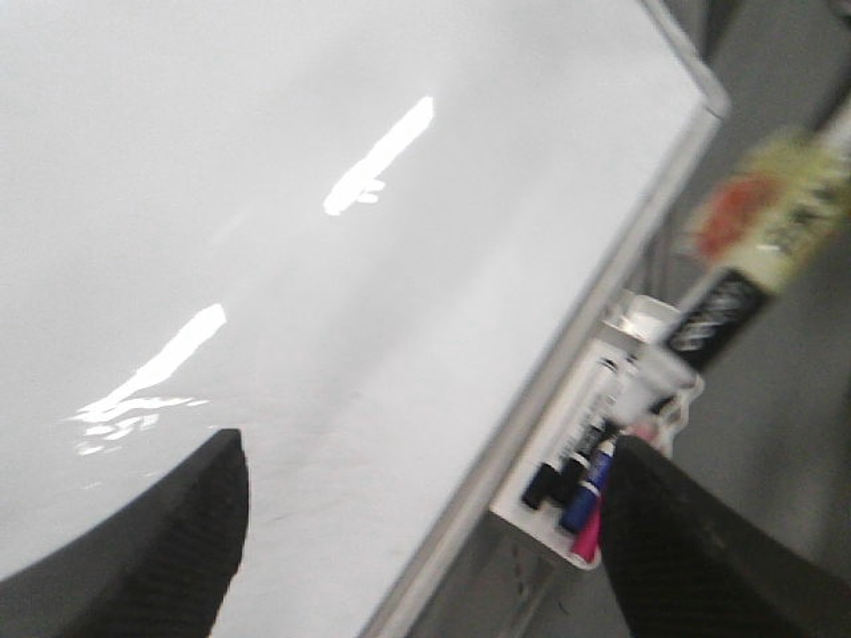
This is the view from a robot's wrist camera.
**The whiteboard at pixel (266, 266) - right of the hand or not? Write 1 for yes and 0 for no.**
0

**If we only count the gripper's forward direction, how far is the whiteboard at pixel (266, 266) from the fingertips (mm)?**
Around 174 mm

